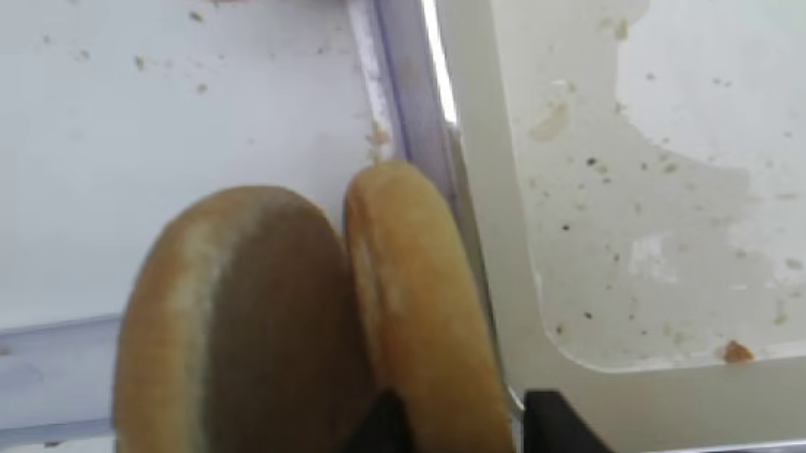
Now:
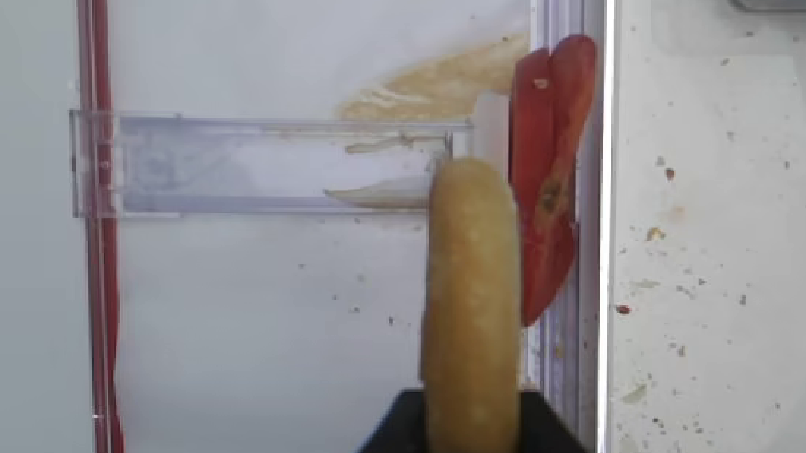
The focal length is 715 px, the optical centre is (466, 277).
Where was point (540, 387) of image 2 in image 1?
[395, 137]
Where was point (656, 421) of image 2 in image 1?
[592, 163]
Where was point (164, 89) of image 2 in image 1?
out of view
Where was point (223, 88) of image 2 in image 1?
out of view
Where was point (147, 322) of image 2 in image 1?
out of view
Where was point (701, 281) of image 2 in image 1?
out of view
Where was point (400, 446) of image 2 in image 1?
on the gripper
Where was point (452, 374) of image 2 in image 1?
moved
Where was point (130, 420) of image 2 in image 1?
out of view
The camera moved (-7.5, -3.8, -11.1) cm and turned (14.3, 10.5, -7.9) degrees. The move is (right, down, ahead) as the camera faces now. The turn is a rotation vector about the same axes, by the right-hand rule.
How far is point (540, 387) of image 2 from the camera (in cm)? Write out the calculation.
Same point in image 1: (395, 137)
Lens distortion: small
With the camera's turn undone = (395, 137) rotated by (-14.3, -10.5, 7.9) degrees = (269, 298)
Parallax in x = 269 − 540 = -271 px
Pixels from centre = 269 − 466 = -197 px
Depth = (focal length × move right − pixels from centre × move ahead) ÷ parallax = (715 × (-7.5) − (-197) × (-11.1)) ÷ (-271) = (-5362.5 − 2186.7) ÷ (-271) = -7549.2 ÷ (-271) = 27.9 cm
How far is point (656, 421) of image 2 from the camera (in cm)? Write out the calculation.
Same point in image 1: (592, 163)
Lens distortion: small
With the camera's turn undone = (592, 163) rotated by (-14.3, -10.5, 7.9) degrees = (461, 352)
Parallax in x = 461 − 656 = -195 px
Pixels from centre = 461 − 466 = -5 px
Depth = (focal length × move right − pixels from centre × move ahead) ÷ parallax = (715 × (-7.5) − (-5) × (-11.1)) ÷ (-195) = (-5362.5 − 55.5) ÷ (-195) = -5418 ÷ (-195) = 27.8 cm
